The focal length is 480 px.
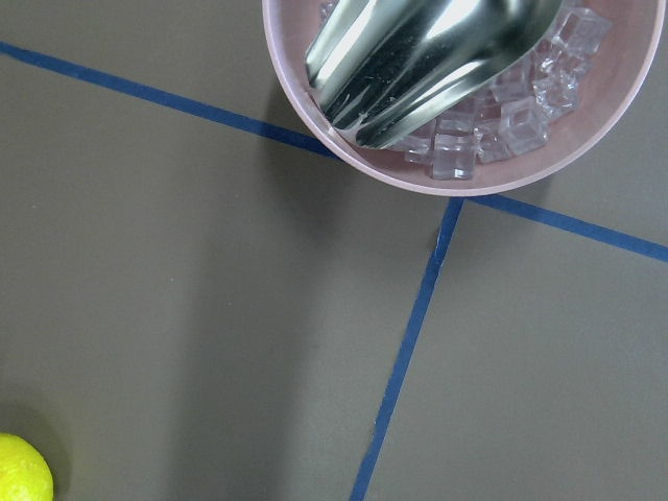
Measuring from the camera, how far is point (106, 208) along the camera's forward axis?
0.357m

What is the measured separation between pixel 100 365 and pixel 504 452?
306 mm

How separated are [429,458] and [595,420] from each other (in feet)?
0.400

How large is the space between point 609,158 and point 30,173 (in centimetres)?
41.8

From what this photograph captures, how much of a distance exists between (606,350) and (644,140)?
0.149 metres

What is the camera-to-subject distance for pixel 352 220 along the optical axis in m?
0.347

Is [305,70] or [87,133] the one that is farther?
[87,133]

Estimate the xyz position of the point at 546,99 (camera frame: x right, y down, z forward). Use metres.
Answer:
(0.125, -0.089, 0.286)

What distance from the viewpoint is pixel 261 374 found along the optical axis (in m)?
0.358

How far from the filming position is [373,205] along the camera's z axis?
0.346 metres

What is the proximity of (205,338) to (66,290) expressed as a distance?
0.365 feet

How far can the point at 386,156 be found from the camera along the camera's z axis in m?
0.293

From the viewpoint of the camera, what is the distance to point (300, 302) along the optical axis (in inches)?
13.90

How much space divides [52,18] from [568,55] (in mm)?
355

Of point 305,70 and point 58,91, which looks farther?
point 58,91

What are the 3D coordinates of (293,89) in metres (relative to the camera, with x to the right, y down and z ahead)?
(-0.022, -0.085, 0.258)

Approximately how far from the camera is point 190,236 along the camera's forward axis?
1.165 feet

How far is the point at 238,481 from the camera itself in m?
0.364

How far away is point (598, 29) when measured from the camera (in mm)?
278

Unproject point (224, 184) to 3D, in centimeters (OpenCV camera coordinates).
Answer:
(-8.0, -4.7, 35.1)
